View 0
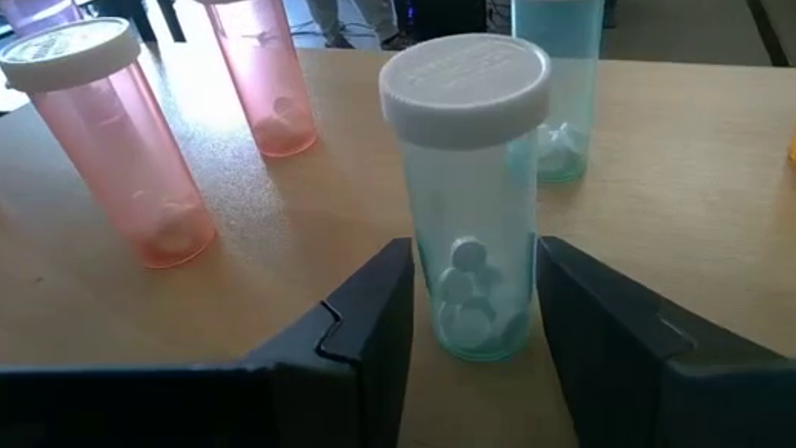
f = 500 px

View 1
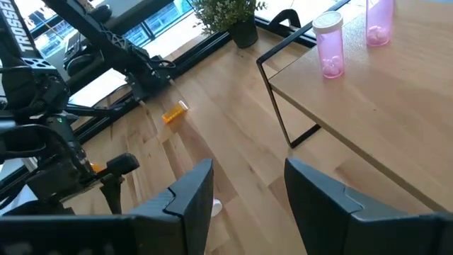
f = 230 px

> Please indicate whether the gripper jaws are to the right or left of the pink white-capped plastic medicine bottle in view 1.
Left.
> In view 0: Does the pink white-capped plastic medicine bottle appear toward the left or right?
Left.
